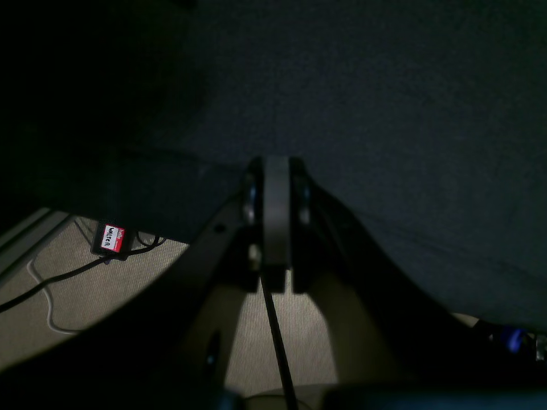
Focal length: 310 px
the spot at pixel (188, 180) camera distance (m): 0.185
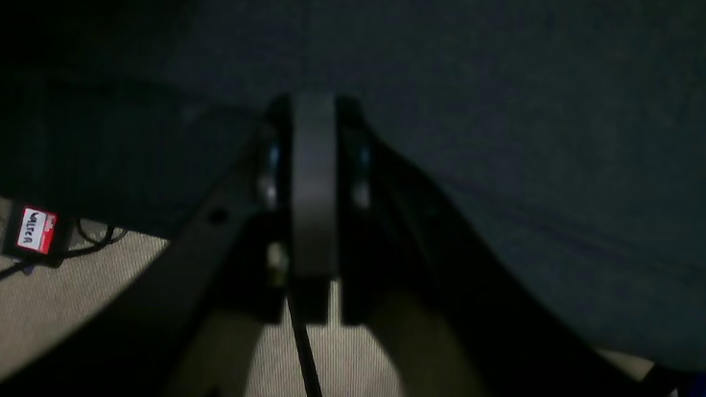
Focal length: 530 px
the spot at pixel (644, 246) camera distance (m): 0.256
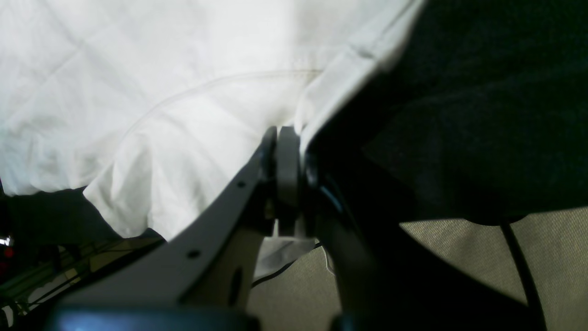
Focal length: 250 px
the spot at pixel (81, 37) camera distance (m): 0.185
